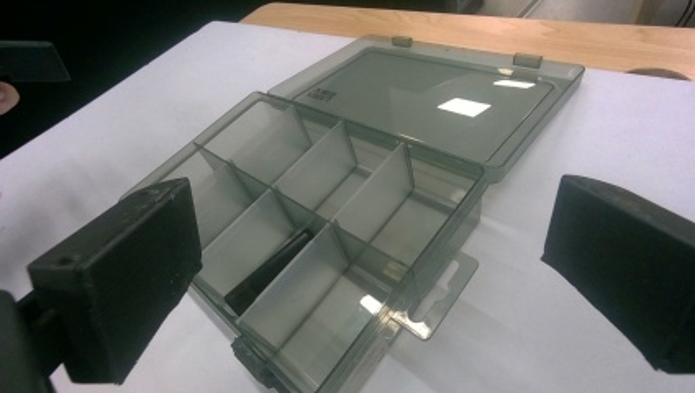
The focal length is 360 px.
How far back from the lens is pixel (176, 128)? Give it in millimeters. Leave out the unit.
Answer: 367
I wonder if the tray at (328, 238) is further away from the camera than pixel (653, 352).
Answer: Yes.
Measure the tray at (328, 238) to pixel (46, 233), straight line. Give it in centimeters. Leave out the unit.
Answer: 28.4
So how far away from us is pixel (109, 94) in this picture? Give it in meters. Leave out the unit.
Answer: 0.487
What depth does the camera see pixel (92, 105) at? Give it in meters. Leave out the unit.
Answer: 0.476
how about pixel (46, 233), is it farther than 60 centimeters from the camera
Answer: No.
